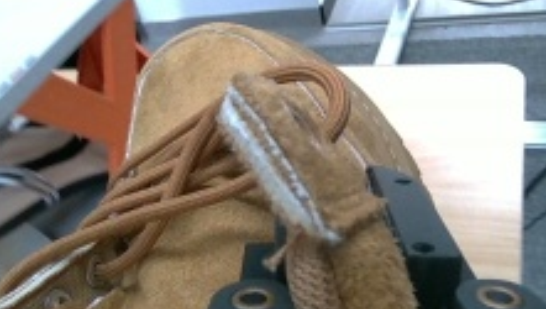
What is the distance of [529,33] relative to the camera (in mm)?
1586

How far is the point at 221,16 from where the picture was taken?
2001mm

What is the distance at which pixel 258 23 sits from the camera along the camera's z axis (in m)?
1.969

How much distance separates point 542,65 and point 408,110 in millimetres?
1185

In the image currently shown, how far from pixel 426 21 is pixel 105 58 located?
156.3 cm

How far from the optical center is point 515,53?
1.537 m

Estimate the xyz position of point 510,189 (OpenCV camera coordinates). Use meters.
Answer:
(0.174, 0.025, 0.383)

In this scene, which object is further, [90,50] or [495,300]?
[90,50]

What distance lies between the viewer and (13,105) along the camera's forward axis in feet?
1.012

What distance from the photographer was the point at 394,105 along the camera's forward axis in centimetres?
48.9

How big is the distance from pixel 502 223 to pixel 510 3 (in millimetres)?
1591

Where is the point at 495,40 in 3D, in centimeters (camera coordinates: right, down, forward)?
(67.1, -34.2, 160.2)

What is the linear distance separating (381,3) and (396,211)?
1.943 m

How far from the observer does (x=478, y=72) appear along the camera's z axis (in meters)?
0.495

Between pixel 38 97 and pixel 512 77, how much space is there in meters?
0.389

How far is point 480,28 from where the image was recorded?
167.1 centimetres

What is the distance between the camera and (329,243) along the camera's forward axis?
0.076 meters

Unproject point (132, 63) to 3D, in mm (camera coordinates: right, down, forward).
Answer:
(-104, -68, 409)

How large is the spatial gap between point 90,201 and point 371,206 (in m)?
0.428
